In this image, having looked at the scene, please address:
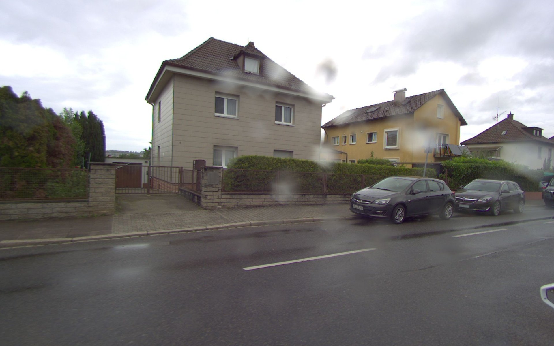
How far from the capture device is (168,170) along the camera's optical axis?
13.0 meters

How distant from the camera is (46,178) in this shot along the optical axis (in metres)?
8.02

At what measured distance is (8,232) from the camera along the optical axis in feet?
19.7

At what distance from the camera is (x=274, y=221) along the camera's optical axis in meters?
8.52

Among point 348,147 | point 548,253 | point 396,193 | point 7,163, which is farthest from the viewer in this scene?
point 348,147

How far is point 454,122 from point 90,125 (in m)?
33.7

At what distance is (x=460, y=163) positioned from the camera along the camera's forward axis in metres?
17.2

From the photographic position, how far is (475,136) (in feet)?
139

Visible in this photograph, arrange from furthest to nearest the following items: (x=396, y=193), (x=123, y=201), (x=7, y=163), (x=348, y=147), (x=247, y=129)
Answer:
1. (x=348, y=147)
2. (x=247, y=129)
3. (x=123, y=201)
4. (x=396, y=193)
5. (x=7, y=163)

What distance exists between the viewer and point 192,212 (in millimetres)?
8979

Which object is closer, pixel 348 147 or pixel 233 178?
pixel 233 178

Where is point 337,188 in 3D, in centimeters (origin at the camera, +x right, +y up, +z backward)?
(277, -62, -1346)

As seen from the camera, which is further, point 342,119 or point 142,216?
point 342,119

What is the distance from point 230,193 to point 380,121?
74.8 ft

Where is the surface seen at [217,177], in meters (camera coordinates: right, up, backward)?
(-2.11, -0.07, -9.84)

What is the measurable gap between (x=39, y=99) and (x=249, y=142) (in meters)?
10.3

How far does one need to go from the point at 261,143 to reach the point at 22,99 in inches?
444

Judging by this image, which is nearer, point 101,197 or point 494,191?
point 101,197

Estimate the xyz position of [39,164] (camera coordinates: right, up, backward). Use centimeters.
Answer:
(-642, 28, -762)

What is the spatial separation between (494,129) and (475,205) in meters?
37.6

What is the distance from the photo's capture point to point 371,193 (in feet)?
30.8

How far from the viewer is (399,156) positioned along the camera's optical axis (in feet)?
87.4

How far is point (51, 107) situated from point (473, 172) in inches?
861
